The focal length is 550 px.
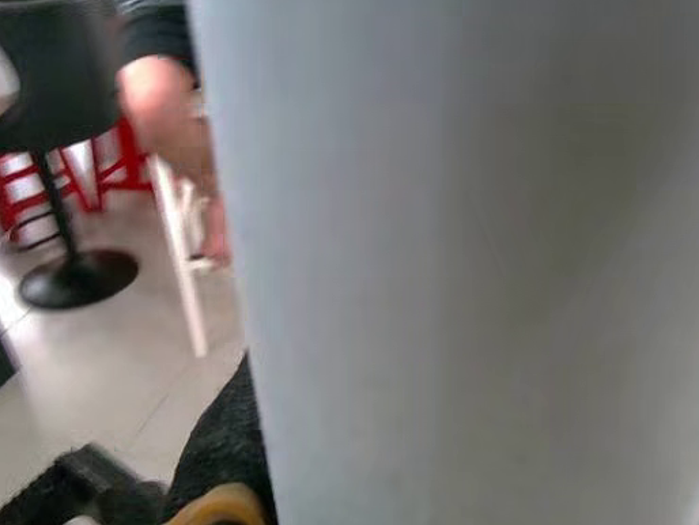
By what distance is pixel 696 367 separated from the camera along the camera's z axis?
0.159 feet

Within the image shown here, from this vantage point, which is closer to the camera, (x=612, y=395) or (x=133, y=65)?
(x=612, y=395)

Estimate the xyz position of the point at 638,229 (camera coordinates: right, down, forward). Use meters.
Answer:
(0.023, -0.003, 0.042)

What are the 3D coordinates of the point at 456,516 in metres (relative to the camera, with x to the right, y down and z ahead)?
(0.011, 0.027, 0.058)

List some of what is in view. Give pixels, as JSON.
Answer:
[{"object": "black stool", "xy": [42, 80]}]

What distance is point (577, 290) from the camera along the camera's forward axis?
1.74 inches

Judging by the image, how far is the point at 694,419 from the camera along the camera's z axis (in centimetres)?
5.2

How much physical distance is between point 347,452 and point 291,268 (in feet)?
0.07

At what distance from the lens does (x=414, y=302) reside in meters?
0.05

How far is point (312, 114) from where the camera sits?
0.04m

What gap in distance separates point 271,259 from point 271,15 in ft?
0.07

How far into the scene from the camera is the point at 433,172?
0.04m

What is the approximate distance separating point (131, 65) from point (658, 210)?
0.95 m

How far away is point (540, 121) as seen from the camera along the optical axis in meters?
0.04

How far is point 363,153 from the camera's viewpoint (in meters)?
0.04

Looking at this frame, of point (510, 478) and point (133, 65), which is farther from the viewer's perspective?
point (133, 65)

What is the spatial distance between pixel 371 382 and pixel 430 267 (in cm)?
1.4
